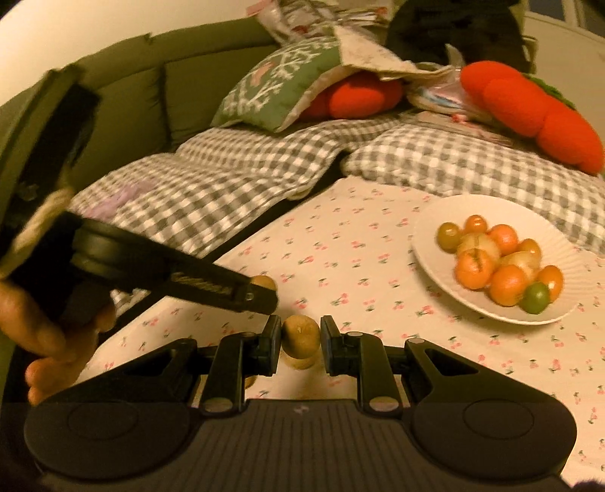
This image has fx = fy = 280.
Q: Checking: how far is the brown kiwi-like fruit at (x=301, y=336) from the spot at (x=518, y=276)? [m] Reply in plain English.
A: The actual distance between the brown kiwi-like fruit at (x=301, y=336) and the spot at (x=518, y=276) is close to 0.194 m.
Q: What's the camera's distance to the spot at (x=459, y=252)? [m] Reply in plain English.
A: The range from the camera to the spot at (x=459, y=252) is 0.248 m.
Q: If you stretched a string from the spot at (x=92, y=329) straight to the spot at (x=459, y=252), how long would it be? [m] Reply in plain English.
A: Between the spot at (x=92, y=329) and the spot at (x=459, y=252), the distance is 0.304 m.
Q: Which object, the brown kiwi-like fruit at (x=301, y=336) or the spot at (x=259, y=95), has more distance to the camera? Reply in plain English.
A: Of the pair the brown kiwi-like fruit at (x=301, y=336) and the spot at (x=259, y=95), the one farther out is the spot at (x=259, y=95).
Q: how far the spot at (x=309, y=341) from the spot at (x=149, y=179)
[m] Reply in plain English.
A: The 3D distance between the spot at (x=309, y=341) and the spot at (x=149, y=179) comes to 0.528 m.
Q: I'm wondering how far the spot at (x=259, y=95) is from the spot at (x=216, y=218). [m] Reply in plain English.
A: The spot at (x=216, y=218) and the spot at (x=259, y=95) sit about 0.318 m from each other.
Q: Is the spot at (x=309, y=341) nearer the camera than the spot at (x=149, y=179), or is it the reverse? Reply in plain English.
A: Depth-wise, of the spot at (x=309, y=341) and the spot at (x=149, y=179), the nearer is the spot at (x=309, y=341).
